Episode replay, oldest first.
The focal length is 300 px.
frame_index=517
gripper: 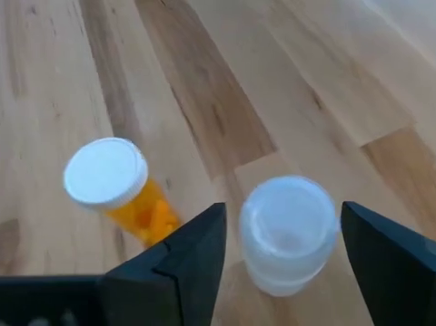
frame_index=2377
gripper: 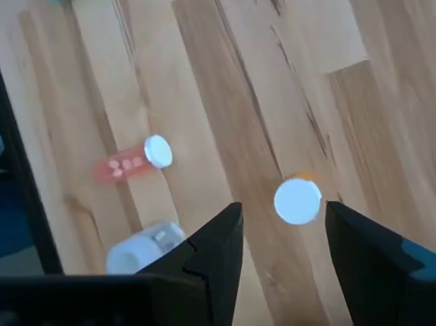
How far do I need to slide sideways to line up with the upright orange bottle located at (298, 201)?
0.011 m to the right
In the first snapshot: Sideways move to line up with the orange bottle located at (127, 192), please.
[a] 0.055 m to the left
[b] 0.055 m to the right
a
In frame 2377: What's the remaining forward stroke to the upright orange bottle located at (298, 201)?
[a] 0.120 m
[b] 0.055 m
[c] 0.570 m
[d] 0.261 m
b
